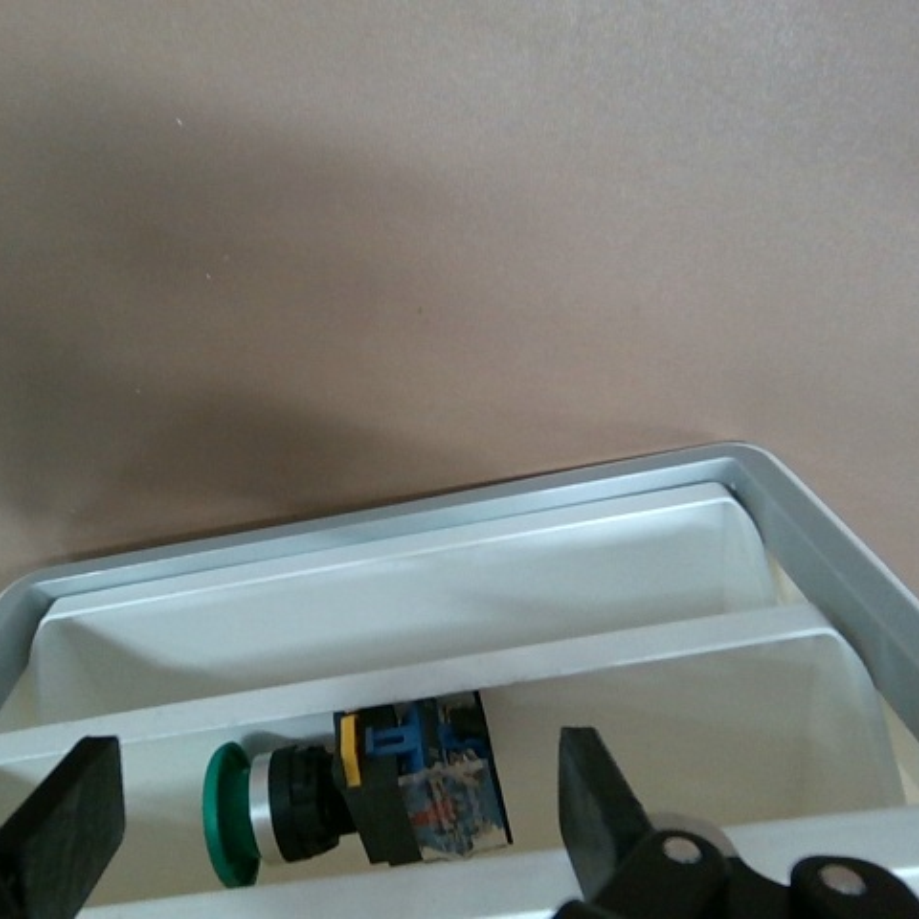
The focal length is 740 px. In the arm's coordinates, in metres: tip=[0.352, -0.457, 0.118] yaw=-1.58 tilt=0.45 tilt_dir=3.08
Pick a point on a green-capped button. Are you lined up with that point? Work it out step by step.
Green-capped button: at (349, 797)
Going straight down, the gripper lands at: (370, 470)
Offset right in the image ≈ -0.001 m
Offset up in the image ≈ -0.024 m
Image right, in the arm's axes = (cos(yaw), sin(yaw)) = (cos(-1.58), sin(-1.58)) = (-0.009, -1.000)
Image up, in the arm's axes = (-sin(yaw), cos(yaw)) = (1.000, -0.009)
Move = offset right × image right + offset up × image up = -0.001 × (-0.009, -1.000) + (-0.024) × (1.000, -0.009) = (-0.024, 0.001) m
New position = tip + move = (0.352, -0.457) + (-0.024, 0.001) = (0.328, -0.456) m
Distance to move = √((-0.024)² + 0.001²) = 0.024 m
Lined up (within 0.02 m)? 0.024 ≥ 0.02, so no
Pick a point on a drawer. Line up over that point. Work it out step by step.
Drawer: at (406, 556)
Going straight down, the gripper lands at: (370, 470)
Offset right in the image ≈ 0.013 m
Offset up in the image ≈ -0.021 m
Image right, in the arm's axes = (cos(yaw), sin(yaw)) = (cos(-1.58), sin(-1.58)) = (-0.009, -1.000)
Image up, in the arm's axes = (-sin(yaw), cos(yaw)) = (1.000, -0.009)
Move = offset right × image right + offset up × image up = 0.013 × (-0.009, -1.000) + (-0.021) × (1.000, -0.009) = (-0.021, -0.013) m
New position = tip + move = (0.352, -0.457) + (-0.021, -0.013) = (0.331, -0.470) m
Distance to move = √((-0.021)² + (-0.013)²) = 0.025 m
Lined up to begin with (within 0.02 m)? 0.025 ≥ 0.02, so no
